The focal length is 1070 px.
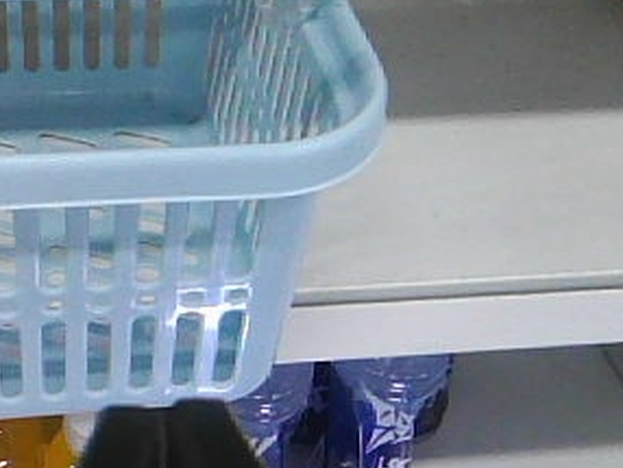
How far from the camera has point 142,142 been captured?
568 mm

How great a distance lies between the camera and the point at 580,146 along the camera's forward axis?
2.043 feet

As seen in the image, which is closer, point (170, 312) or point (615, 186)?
point (170, 312)

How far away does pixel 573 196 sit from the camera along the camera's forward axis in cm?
58.7

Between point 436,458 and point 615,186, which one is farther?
point 436,458

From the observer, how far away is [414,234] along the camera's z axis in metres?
0.55

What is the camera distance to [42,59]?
56.5cm

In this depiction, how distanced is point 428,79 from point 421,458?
308mm

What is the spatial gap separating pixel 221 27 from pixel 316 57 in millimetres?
157

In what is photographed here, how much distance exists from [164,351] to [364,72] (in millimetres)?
129

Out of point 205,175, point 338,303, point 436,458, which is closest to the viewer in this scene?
point 205,175

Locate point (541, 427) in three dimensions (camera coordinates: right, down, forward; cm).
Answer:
(17.3, 14.8, 86.2)

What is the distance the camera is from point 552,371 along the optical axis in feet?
2.98

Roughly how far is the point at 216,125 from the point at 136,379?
0.610ft

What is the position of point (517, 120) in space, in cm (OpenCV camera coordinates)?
(11.6, -6.5, 63.5)

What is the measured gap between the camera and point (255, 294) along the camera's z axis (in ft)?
1.28

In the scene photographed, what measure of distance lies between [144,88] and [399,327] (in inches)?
7.54

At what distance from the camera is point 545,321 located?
0.54m

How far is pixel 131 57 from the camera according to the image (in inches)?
22.65

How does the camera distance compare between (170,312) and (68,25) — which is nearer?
(170,312)

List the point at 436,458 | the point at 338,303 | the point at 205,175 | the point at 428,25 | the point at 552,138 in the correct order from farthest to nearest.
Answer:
the point at 436,458 → the point at 428,25 → the point at 552,138 → the point at 338,303 → the point at 205,175

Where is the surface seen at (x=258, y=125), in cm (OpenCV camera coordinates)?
(-2.4, -4.8, 47.4)

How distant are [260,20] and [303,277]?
0.404 ft
